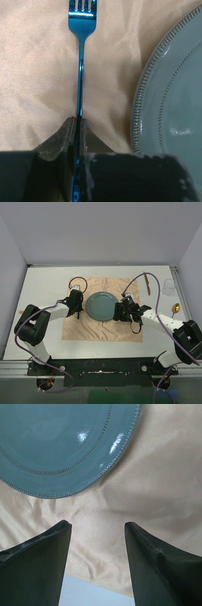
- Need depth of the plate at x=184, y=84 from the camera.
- About 146 mm.
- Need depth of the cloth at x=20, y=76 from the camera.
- About 142 mm.
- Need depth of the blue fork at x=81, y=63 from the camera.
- About 143 mm.
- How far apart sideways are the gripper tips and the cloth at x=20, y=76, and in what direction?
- 52 mm left.
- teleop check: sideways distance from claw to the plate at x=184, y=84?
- 93 mm right.
